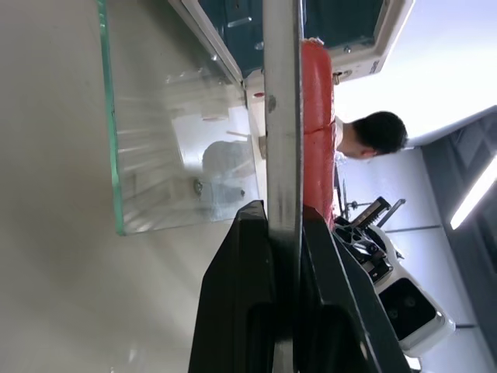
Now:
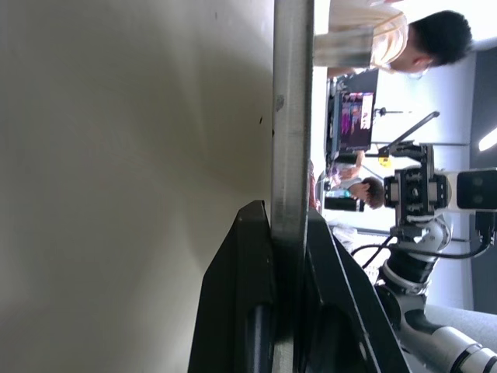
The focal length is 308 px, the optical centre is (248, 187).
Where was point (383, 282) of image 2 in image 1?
hidden
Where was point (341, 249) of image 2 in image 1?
on the gripper
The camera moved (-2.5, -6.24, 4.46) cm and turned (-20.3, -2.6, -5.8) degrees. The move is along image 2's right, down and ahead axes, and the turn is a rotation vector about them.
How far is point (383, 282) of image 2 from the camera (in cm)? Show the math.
Same point in image 1: hidden, so can't triangulate
Estimated depth ≈ 44.6 cm
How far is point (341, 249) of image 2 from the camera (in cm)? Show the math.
Same point in image 1: it moves with the camera, so can't triangulate
Estimated depth ≈ 7.3 cm
